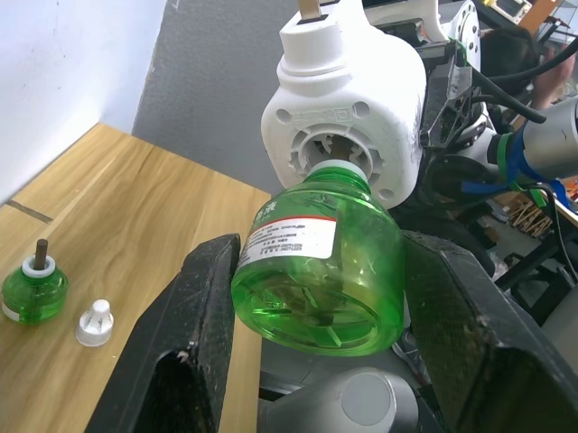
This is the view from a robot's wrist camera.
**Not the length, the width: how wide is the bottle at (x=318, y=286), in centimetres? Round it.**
4 cm, roughly.

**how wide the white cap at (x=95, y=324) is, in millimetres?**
Somewhere near 25 mm.

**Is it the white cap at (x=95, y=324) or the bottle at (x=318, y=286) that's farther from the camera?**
It's the white cap.

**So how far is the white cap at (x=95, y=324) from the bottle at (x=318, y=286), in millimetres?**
~275 mm

